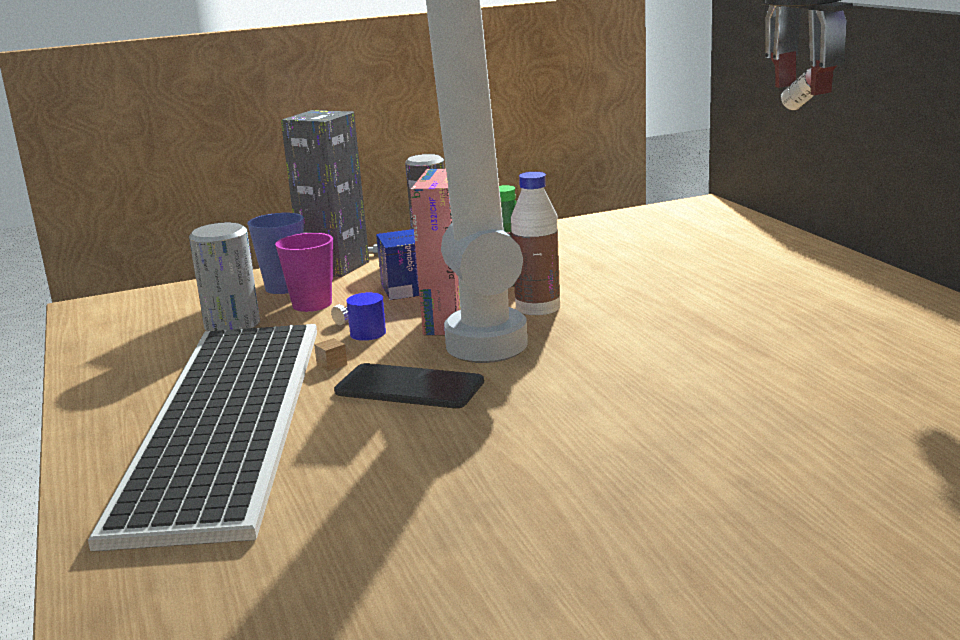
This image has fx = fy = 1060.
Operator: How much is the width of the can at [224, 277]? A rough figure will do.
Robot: ~6 cm
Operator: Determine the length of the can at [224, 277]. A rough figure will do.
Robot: ~12 cm
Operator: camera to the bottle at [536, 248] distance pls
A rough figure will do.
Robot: ~122 cm
